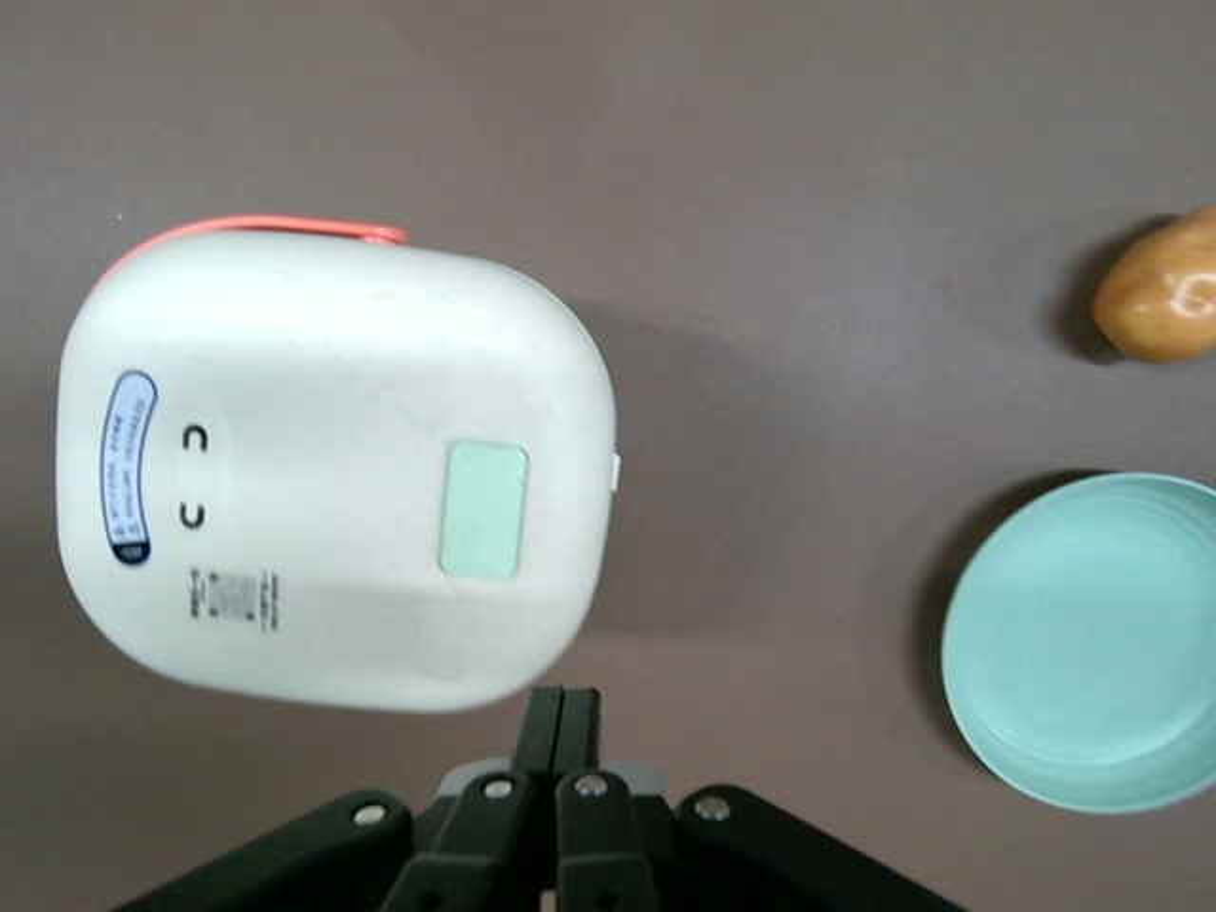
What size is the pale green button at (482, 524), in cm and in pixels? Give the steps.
Real size ~ 4.4 cm
Edges: (478, 576), (490, 444)
Size in pixels = sqrt((490 - 478)**2 + (576 - 444)**2) = 133 px
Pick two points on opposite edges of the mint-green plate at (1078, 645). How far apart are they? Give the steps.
Real size ~ 19.3 cm
Edges: (1079, 481), (1079, 810)
Size in pixels = 810 - 481 = 329 px
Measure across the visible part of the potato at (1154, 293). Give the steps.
Real size ~ 6.5 cm
Edges: (1154, 232), (1154, 361)
Size in pixels = 361 - 232 = 129 px
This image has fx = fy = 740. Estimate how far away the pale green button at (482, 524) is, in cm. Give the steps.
Depth = focal length * real size / size in pixels = 740 * 4.4 / 133 = 24.5 cm
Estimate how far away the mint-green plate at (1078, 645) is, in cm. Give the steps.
Depth = focal length * real size / size in pixels = 740 * 19.3 / 329 = 43.4 cm
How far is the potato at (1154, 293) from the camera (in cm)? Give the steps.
Depth = focal length * real size / size in pixels = 740 * 6.5 / 129 = 37.3 cm
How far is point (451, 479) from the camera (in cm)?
23.3
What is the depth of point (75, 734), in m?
0.440
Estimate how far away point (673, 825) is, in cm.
10.6
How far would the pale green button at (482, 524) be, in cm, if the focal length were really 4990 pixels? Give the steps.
Depth = focal length * real size / size in pixels = 4990 * 4.4 / 133 = 165.1 cm
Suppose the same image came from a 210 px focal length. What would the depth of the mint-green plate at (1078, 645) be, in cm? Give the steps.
Depth = focal length * real size / size in pixels = 210 * 19.3 / 329 = 12.3 cm
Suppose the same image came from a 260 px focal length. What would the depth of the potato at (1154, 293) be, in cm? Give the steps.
Depth = focal length * real size / size in pixels = 260 * 6.5 / 129 = 13.1 cm
